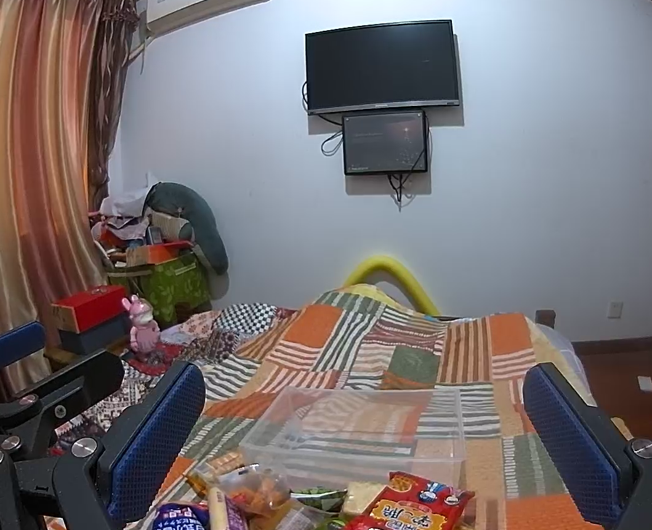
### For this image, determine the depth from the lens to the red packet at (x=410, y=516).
0.27 m

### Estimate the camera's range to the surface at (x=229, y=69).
1.88 m

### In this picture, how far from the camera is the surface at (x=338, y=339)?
0.97 m

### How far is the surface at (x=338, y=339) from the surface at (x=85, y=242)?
1.59 m

